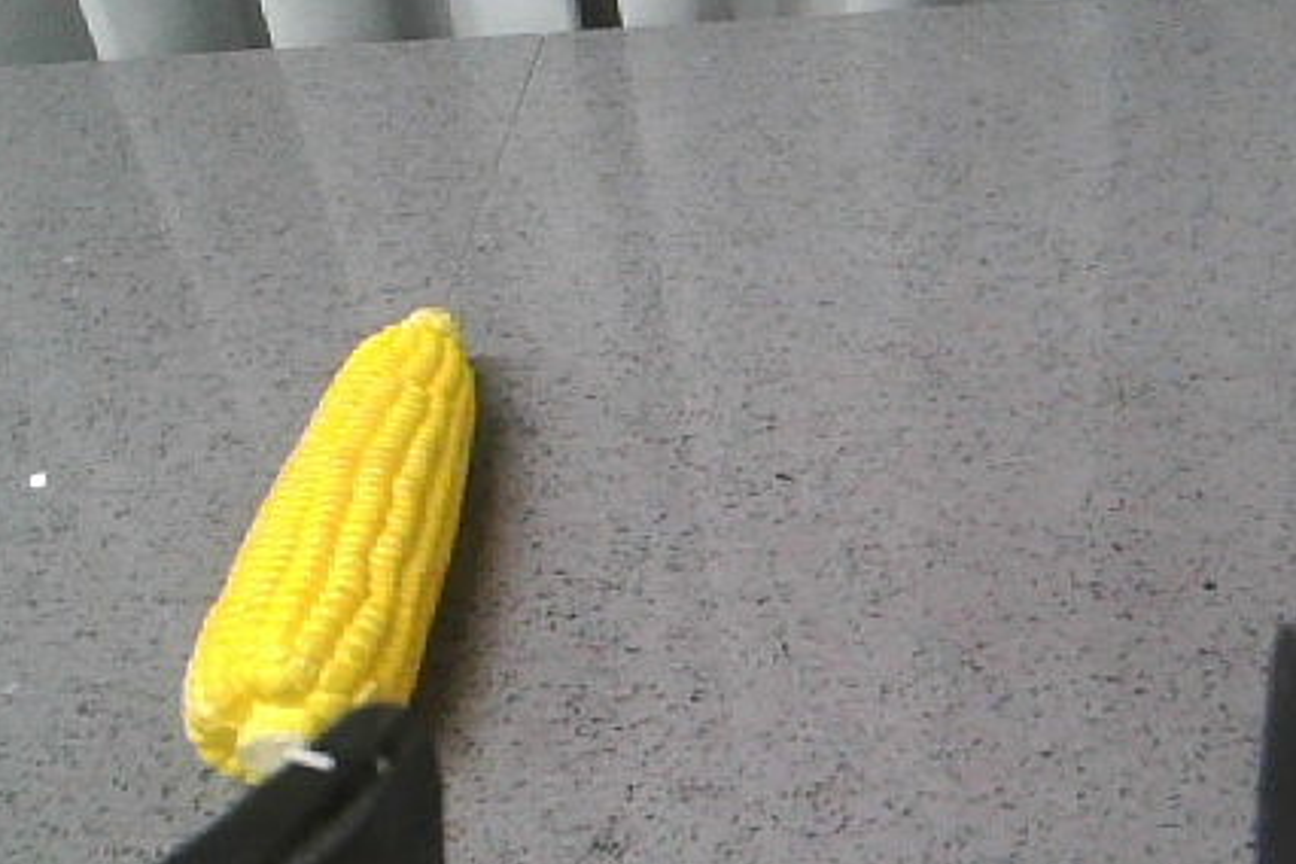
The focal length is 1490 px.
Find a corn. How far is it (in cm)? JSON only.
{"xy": [314, 625], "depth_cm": 33.8}
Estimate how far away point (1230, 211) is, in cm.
55.4
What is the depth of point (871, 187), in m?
0.588
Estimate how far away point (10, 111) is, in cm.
69.5
